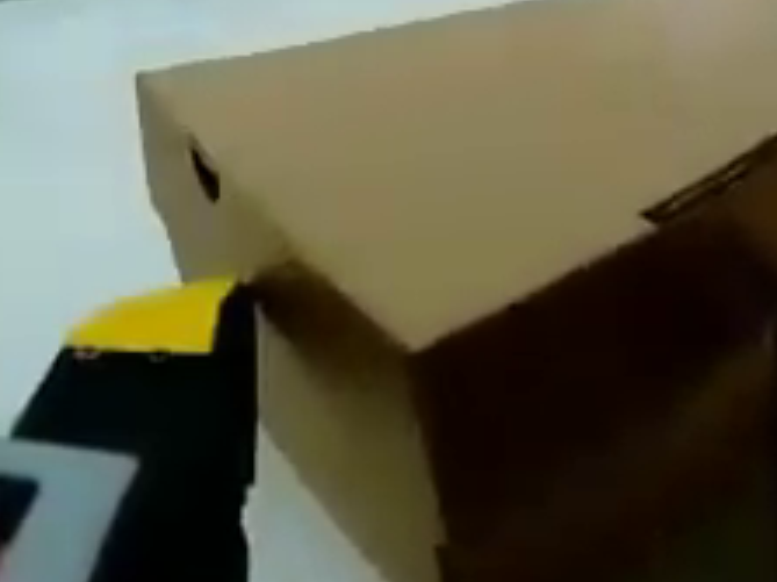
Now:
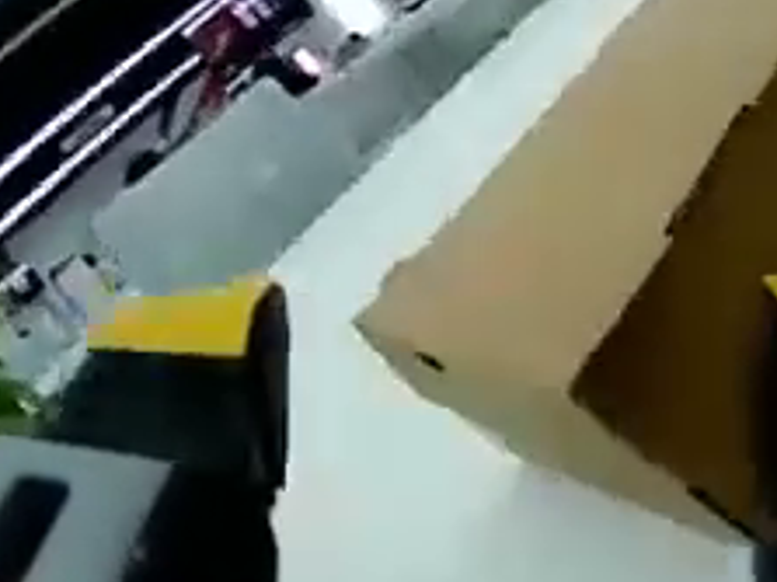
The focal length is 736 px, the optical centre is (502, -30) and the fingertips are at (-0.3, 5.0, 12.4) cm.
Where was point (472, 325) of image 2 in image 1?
[268, 166]
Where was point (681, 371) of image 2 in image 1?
[505, 403]
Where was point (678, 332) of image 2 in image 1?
[535, 353]
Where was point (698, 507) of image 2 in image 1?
[433, 575]
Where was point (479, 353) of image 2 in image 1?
[267, 197]
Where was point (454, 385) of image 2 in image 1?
[208, 216]
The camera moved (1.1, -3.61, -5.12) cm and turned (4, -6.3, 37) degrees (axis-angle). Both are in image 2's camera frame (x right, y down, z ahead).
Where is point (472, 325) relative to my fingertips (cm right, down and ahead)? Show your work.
Same point in image 1: (268, 166)
Lens distortion: significant, but it mostly cancels in the depth
Corrected for the turn = (268, 166) rotated by (-4, 6.3, -37) degrees = (525, 293)
Disparity in x = 525 - 472 = 53 px
Pixels from centre = 525 - 502 = 23 px
Depth = (focal length * move right - pixels from centre * move ahead) / disparity = (736 * 1.1 - 23 * (-5.12)) / 53 = (809.6 - (-117.76)) / 53 = 927.36 / 53 = 17.5 cm
Right of the camera ≈ -0.8 cm
Down from the camera ≈ 9.2 cm
From the fingertips = (right, down, depth) - fingertips = (-0.8, 9.2, 17.5) - (-0.3, 5.0, 12.4) = (-0.5, 4.2, 5.1) cm
Between the fingers? no
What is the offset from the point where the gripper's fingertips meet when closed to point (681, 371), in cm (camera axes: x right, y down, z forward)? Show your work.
Same point in image 1: (505, 403)
Lens distortion: significant, but it mostly cancels in the depth
Corrected for the turn = (505, 403) rotated by (-4, 6.3, -37) degrees = (879, 362)
Disparity in x = 879 - 681 = 198 px
Pixels from centre = 879 - 502 = 377 px
Depth = (focal length * move right - pixels from centre * move ahead) / disparity = (736 * 1.1 - 377 * (-5.12)) / 198 = (809.6 - (-1930.24)) / 198 = 2739.84 / 198 = 13.8 cm
Right of the camera ≈ 3.8 cm
Down from the camera ≈ 8.6 cm
From the fingertips = (right, down, depth) - fingertips = (3.8, 8.6, 13.8) - (-0.3, 5.0, 12.4) = (4.1, 3.6, 1.4) cm
Between the fingers? no
